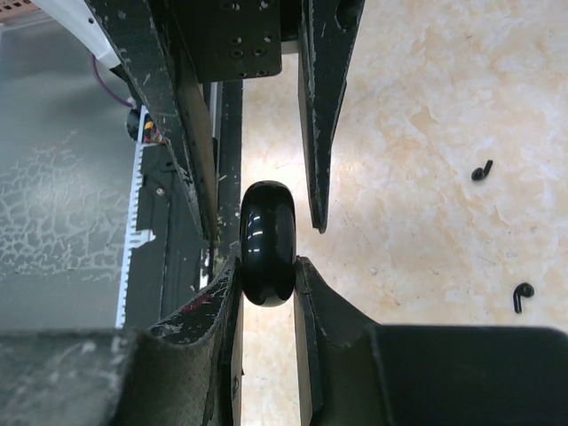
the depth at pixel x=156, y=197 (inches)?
19.4
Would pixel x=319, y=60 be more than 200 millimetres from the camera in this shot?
no
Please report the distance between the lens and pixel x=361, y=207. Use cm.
42.6
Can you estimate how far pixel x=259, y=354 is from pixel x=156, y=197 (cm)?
25.7
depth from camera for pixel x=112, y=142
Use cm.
54.3
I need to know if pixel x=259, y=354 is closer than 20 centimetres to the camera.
no
